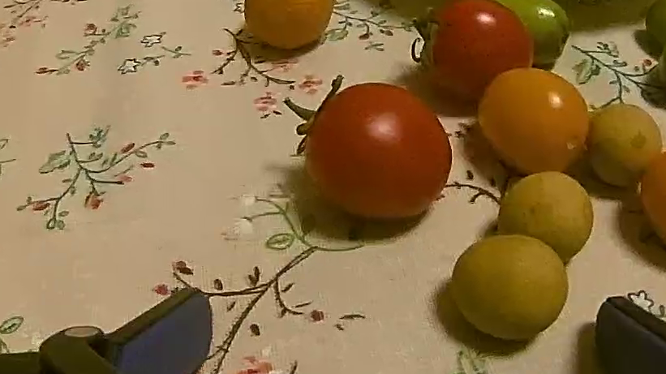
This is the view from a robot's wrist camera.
(1) Width across the red tomato at (x=379, y=155), please. Round it.
Solution: 4 cm
(2) I want to know how far the red tomato at (x=379, y=155) is from the camera. Round it.
Solution: 16 cm
(3) If I'm looking through this camera, how far away is the floral cloth at (x=54, y=133)? Round it.
Solution: 20 cm
